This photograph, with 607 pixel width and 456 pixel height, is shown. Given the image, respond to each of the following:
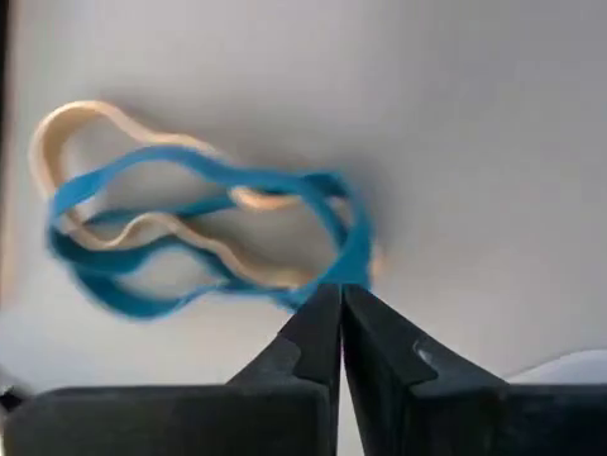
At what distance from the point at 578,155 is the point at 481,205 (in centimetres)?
3.5

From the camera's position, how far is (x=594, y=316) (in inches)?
6.59

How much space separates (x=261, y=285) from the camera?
7.43 inches

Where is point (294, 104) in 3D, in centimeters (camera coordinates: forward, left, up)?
(15.3, 0.4, 4.6)

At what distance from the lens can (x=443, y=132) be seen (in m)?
0.15

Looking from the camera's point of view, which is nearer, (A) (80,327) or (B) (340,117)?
(B) (340,117)

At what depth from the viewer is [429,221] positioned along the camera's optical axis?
0.536ft

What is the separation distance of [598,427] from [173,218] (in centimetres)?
17.4

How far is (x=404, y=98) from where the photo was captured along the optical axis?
0.14m

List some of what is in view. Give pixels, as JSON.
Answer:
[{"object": "blue rubber band", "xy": [197, 234]}]

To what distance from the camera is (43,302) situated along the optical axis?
233mm

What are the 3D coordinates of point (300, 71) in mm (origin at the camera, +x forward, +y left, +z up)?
(147, 1, 56)

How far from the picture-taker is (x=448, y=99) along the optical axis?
0.464 ft

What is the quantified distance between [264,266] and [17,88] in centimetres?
13.1

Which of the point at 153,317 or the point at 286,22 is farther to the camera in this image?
the point at 153,317

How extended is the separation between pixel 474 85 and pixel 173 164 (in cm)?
12.0

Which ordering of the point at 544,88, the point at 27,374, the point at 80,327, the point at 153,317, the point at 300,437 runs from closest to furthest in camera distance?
the point at 300,437 < the point at 544,88 < the point at 153,317 < the point at 80,327 < the point at 27,374

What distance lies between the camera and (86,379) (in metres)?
0.26
